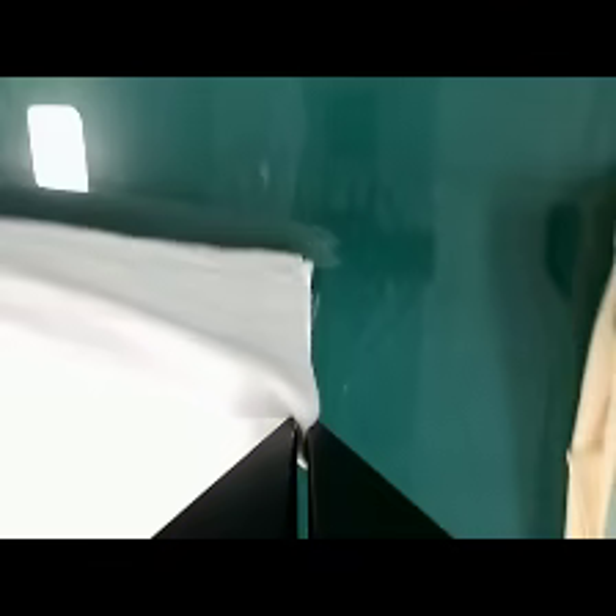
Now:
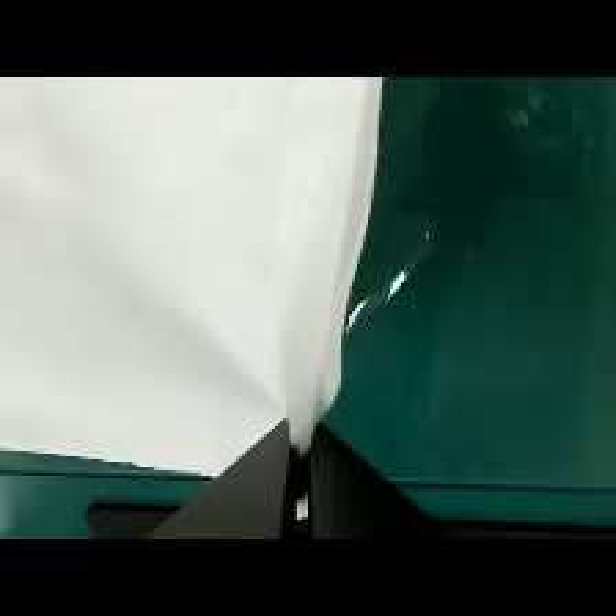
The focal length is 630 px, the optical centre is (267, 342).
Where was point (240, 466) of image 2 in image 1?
on the gripper
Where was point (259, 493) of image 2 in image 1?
on the gripper
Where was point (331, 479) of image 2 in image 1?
on the gripper
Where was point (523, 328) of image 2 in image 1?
out of view
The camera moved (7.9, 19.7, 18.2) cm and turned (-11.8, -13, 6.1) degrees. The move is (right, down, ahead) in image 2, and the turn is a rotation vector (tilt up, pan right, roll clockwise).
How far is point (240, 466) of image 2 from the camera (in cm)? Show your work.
Match in image 1: it moves with the camera, so can't triangulate
Depth ≈ 13.3 cm
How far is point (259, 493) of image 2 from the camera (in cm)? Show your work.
Match in image 1: it moves with the camera, so can't triangulate
Depth ≈ 12.0 cm
